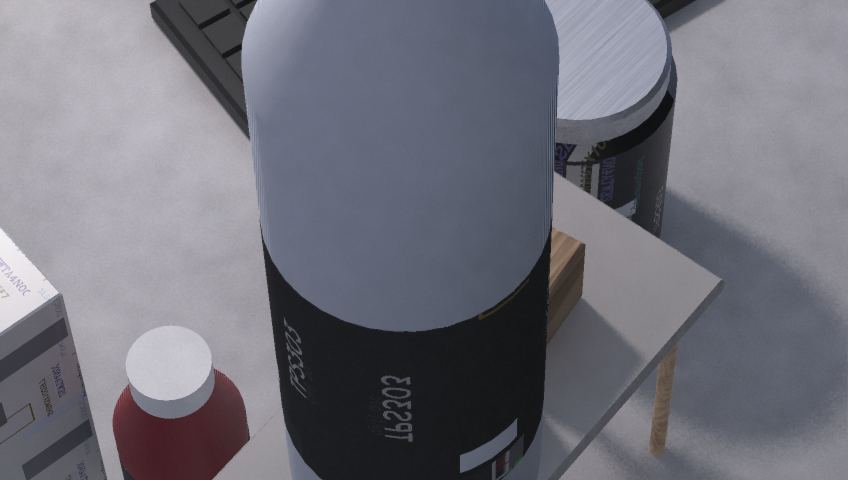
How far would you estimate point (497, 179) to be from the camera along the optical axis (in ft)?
2.427

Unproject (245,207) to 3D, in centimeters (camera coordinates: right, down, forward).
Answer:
(-7.5, -1.4, 113.7)

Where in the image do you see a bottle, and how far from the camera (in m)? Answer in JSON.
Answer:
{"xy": [176, 410], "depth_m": 0.942}

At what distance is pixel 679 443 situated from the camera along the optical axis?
1.074m

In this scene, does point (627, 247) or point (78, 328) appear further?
point (78, 328)

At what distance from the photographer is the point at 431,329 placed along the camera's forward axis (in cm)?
79.1

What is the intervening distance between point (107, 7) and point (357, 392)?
41.4 centimetres

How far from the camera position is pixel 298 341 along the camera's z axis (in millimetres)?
826

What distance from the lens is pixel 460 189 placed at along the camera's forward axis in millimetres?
734

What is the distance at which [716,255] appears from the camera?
3.678ft

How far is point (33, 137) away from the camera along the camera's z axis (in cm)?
115.8

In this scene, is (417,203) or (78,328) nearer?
(417,203)

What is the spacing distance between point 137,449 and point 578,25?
234 millimetres

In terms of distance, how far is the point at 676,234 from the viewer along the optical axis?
1127mm

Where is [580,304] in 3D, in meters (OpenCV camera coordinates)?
(0.056, 0.023, 0.976)

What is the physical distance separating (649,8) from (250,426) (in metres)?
0.230

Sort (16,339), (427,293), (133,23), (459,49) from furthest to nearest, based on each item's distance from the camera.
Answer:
(133,23) → (16,339) → (427,293) → (459,49)

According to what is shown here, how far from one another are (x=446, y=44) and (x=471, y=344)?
12.8 centimetres
